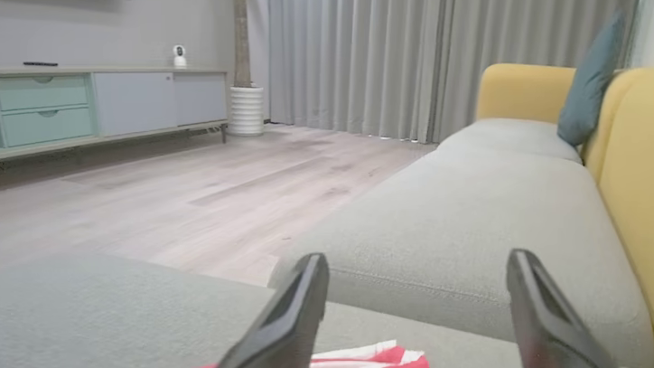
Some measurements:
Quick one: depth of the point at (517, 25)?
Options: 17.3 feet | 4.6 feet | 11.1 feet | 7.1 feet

11.1 feet

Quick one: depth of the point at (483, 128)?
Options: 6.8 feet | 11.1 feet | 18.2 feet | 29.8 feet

6.8 feet

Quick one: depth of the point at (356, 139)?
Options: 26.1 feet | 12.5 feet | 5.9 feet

12.5 feet

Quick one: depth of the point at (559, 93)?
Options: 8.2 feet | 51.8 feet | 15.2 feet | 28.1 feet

8.2 feet

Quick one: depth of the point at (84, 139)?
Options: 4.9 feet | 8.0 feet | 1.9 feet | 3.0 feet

8.0 feet

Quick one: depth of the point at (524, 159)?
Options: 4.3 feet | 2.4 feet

4.3 feet

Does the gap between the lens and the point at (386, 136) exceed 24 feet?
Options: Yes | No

No

